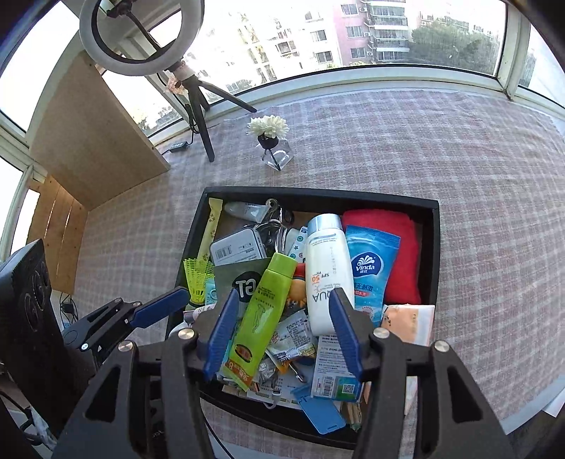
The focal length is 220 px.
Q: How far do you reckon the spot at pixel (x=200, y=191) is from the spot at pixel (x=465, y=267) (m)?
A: ~0.476 meters
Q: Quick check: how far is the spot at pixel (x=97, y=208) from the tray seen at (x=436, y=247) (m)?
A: ~0.970 meters
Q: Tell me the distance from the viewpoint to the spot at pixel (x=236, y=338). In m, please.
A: ~0.210 meters
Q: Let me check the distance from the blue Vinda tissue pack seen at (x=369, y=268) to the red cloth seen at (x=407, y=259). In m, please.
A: ~0.060 meters
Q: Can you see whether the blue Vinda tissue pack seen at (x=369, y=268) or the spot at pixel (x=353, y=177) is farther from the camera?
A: the spot at pixel (x=353, y=177)
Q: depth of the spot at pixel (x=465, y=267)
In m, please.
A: ~0.220 meters
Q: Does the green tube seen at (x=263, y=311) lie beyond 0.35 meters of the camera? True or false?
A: false
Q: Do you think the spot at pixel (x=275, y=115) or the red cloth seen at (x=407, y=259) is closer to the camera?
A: the red cloth seen at (x=407, y=259)
